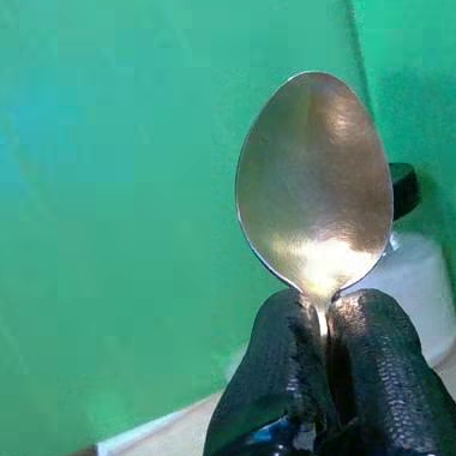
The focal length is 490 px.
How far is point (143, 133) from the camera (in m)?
0.407
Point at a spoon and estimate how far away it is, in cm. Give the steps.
Position in the image: (315, 225)
Edge pixels: (257, 116), (378, 261)
Size in the image = √((378 − 257)² + (261 − 116)²) = 189 px
Real size ≈ 4.6 cm
Depth = focal length × real size / size in the image = 490 × 4.6 / 189 = 11.9 cm
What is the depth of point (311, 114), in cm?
11.9
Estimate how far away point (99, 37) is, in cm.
38.4
